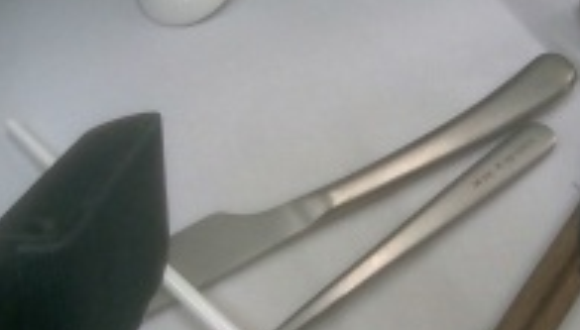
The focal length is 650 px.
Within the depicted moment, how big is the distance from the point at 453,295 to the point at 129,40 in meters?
0.159

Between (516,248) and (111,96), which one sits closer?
(516,248)

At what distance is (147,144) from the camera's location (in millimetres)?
89

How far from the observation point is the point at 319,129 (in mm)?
231

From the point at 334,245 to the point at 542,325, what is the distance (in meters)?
0.065

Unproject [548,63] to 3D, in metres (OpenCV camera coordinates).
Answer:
(0.096, -0.037, 0.233)

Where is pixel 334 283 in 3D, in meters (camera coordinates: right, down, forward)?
(0.014, 0.035, 0.197)

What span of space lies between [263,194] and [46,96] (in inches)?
3.79

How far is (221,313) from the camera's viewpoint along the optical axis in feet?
0.648

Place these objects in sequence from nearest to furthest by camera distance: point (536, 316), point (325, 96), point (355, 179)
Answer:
point (536, 316) → point (355, 179) → point (325, 96)

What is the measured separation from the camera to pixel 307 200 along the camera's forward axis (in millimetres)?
212

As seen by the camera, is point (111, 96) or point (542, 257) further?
point (111, 96)

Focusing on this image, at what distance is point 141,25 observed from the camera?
0.867ft

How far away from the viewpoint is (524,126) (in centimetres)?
22.3

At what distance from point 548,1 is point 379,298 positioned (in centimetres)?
14.5

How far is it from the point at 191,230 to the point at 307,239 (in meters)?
0.037

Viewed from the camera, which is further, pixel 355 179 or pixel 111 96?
pixel 111 96

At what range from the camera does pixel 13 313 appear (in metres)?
0.068

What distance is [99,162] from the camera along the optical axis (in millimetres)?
83

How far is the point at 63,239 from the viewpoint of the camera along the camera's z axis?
0.067 m

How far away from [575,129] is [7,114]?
0.207 metres

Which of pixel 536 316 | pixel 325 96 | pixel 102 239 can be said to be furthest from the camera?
pixel 325 96

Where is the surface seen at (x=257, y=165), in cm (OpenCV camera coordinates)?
(-1.1, 0.0, 22.5)
